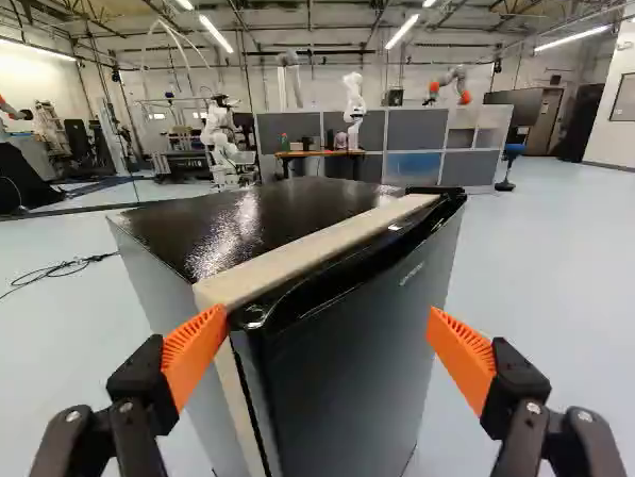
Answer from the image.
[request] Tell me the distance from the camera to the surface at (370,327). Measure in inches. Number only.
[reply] 11.1
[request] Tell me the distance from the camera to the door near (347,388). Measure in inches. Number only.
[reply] 10.9
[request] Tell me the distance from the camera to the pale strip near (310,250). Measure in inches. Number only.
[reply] 10.3
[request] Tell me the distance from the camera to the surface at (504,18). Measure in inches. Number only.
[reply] 284.4
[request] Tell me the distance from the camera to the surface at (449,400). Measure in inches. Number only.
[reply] 35.2
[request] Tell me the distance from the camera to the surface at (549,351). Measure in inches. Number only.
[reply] 42.6
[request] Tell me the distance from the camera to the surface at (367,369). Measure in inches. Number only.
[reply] 12.1
